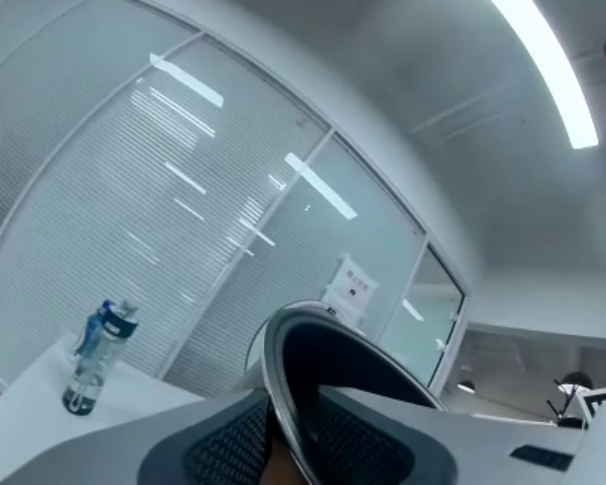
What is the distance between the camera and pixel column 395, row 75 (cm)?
166.6 centimeters
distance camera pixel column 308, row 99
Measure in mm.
1406 millimeters
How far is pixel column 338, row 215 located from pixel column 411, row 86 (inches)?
53.8 inches
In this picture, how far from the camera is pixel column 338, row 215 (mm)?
1406 millimeters
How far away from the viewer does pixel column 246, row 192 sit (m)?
1.168 meters
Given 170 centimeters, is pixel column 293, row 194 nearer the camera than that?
Yes
